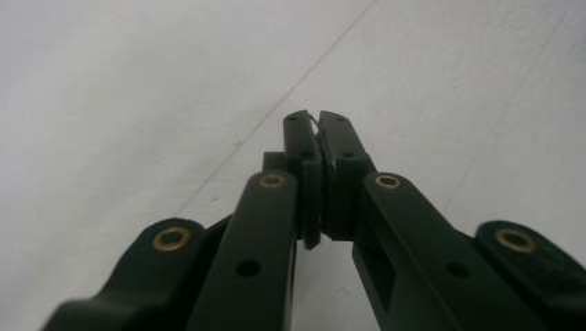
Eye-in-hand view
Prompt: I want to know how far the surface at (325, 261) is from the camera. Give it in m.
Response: About 0.127 m

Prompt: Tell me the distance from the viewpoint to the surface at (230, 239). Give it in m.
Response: About 0.062 m

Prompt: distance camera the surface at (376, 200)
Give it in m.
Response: About 0.074 m

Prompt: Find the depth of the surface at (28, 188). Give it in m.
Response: About 0.126 m

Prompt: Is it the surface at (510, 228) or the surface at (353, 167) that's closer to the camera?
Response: The surface at (510, 228)

